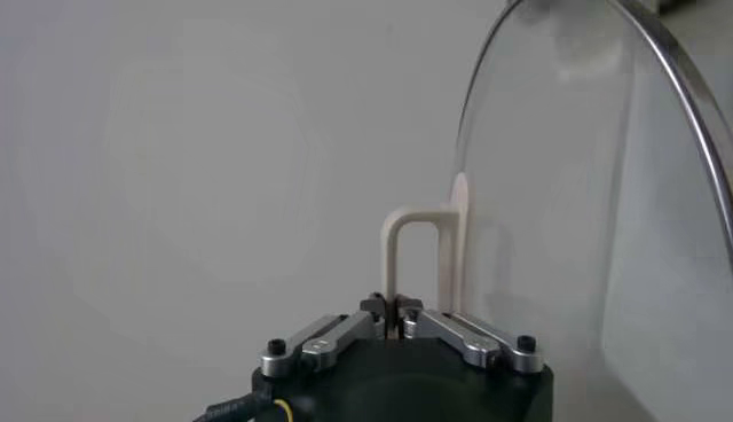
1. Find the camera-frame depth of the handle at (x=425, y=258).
Approx. 56.8 cm
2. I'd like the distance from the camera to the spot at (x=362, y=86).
Approx. 51.4 cm
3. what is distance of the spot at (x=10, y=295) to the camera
Approx. 59.6 cm
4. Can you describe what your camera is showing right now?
My gripper is at the bottom of the view, with its jaws closed around a white handle. The handle is attached to a large, clear, curved panel with a shiny metal rim. Behind it is a plain, pale grey surface.
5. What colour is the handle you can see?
The handle is white.
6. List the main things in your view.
A gripper, a handle, a clear panel with a metal rim, a cable and a plain grey background.
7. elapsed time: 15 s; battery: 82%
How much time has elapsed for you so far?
15 seconds have elapsed.
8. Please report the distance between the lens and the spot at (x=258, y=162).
Approx. 54.5 cm
